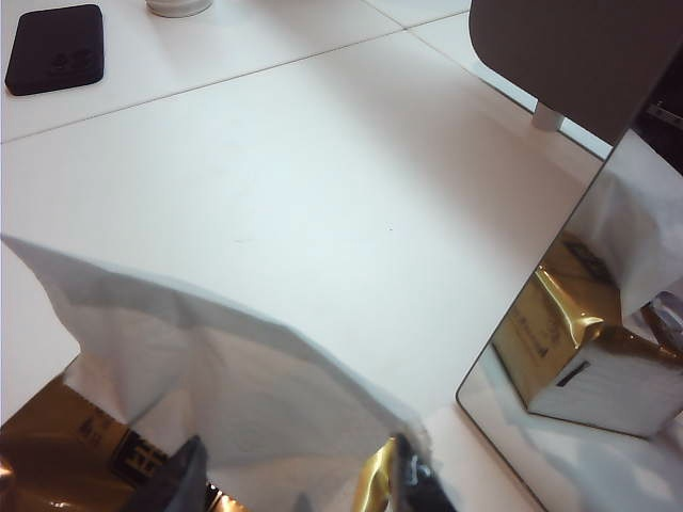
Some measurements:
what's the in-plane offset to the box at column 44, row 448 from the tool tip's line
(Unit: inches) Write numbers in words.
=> four inches to the left, two inches down
